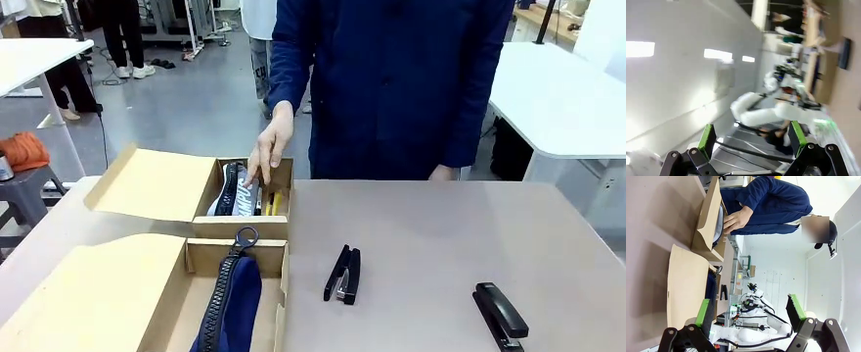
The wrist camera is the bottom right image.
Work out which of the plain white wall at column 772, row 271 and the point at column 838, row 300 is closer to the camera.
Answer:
point at column 838, row 300
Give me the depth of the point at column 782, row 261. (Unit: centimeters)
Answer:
392.8
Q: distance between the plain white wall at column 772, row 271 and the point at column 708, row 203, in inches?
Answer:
144.8
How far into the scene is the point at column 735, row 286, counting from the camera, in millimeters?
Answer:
2313
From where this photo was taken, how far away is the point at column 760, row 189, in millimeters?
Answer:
580
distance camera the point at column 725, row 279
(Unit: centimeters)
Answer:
108.3
